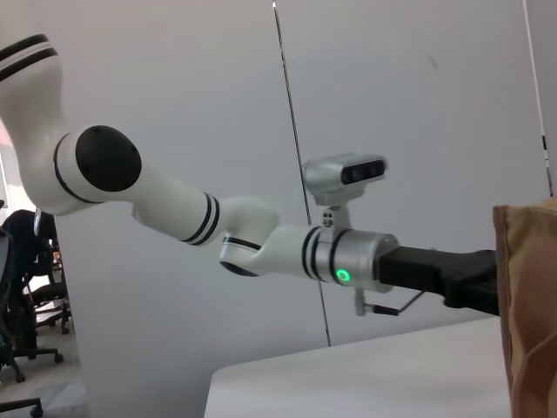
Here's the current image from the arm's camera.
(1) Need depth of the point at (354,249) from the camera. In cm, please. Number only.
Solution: 52.5
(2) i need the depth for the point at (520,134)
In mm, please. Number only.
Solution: 872
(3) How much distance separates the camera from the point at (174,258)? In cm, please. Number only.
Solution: 84.8
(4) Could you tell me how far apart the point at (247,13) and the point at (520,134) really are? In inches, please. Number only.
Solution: 18.9
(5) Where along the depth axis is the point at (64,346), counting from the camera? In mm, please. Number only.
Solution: 4415
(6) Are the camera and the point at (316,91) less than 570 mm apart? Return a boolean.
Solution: False
